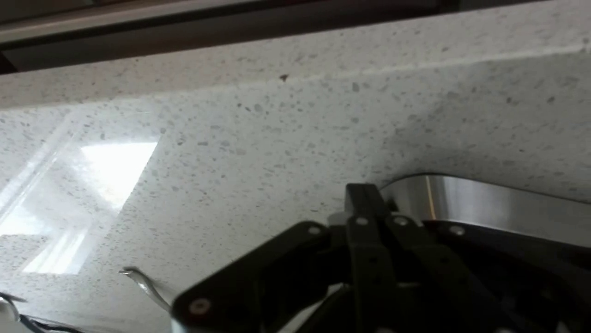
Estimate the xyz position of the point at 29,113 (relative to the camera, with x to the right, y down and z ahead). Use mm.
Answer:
(-148, -30, 187)

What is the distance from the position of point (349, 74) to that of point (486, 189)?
0.326ft

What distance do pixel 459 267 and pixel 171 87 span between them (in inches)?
5.72

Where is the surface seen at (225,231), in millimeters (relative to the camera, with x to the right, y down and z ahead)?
(-56, 50, 265)

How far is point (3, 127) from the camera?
0.199 metres

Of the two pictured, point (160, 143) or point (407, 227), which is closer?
point (407, 227)

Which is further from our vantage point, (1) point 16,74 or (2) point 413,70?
(1) point 16,74

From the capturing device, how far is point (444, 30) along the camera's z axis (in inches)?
5.91

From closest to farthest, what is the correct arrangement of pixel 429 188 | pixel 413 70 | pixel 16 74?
pixel 413 70
pixel 429 188
pixel 16 74

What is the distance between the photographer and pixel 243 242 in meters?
0.275

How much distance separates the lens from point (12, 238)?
0.326 m

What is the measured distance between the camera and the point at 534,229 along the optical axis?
178 mm

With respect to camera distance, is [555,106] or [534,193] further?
[534,193]

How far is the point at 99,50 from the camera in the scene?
248 millimetres

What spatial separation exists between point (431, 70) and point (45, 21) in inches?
10.02

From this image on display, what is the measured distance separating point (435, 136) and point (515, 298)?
8.2cm

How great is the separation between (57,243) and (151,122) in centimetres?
22.8

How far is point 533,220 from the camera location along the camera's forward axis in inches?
7.02

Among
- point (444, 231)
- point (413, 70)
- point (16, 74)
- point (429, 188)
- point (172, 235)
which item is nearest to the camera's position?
point (444, 231)

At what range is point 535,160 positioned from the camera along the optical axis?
16.9 centimetres

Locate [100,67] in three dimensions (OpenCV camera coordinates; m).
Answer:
(-0.115, -0.058, 0.198)

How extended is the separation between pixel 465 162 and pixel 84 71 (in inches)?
8.65

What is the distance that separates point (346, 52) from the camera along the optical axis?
0.155 m
